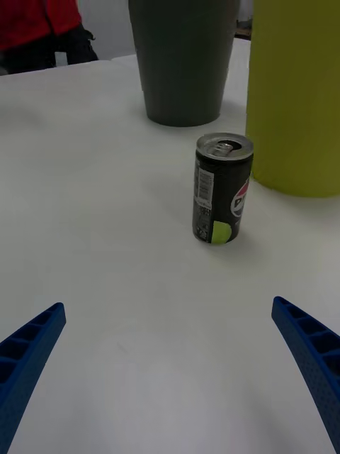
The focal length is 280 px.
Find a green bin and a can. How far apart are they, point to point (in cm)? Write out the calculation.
Green bin: pixel (298, 93), depth ≈ 28.4 cm
Can: pixel (222, 190), depth ≈ 24.9 cm
Gap in the image plane ≈ 13.6 cm
Depth gap = 28.4 - 24.9 = 3.5 cm
Distance = √(gap in the image plane² + depth gap²) = √(13.6² + 3.5²) = 14.0 cm
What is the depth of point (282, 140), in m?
0.33
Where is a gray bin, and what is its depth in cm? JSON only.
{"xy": [183, 64], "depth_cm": 45.6}
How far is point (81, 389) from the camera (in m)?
0.18
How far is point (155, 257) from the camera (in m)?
0.28
